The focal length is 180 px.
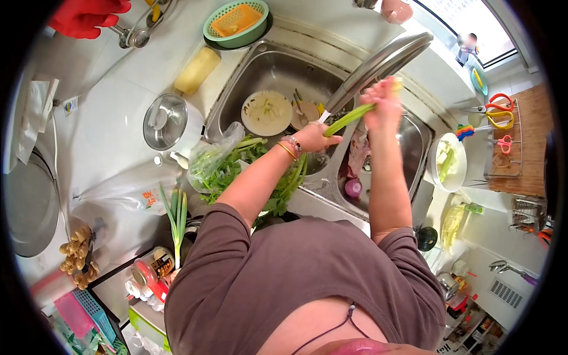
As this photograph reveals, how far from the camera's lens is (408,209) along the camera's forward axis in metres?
0.29

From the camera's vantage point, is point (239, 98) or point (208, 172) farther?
point (239, 98)

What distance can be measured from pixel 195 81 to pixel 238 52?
18.1cm

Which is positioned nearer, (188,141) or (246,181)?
(246,181)

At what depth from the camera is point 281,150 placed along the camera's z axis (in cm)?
37.7

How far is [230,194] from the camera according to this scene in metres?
0.32

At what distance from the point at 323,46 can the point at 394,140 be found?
0.45 meters

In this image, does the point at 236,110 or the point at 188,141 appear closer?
the point at 188,141

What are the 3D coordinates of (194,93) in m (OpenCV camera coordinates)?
(-0.295, -0.280, 0.535)

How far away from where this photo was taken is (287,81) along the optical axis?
2.311 ft

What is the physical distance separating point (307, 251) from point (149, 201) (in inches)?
21.52

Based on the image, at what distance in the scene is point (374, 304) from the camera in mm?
154

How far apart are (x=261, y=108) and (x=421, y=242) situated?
2.556 feet

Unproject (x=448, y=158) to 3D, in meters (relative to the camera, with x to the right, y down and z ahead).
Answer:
(0.607, -0.056, 0.440)

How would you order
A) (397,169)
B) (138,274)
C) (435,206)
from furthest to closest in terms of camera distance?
(435,206), (138,274), (397,169)

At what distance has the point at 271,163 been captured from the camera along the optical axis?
1.197 feet

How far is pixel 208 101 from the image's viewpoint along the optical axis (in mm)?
538

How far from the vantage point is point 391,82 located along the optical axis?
0.868 feet

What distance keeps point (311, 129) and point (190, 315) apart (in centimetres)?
40.0

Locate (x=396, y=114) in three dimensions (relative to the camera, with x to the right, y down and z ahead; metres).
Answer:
(0.218, -0.112, 0.276)

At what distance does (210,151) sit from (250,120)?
22.1 centimetres

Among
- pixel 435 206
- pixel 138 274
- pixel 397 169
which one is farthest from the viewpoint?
pixel 435 206

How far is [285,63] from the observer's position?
68.4cm
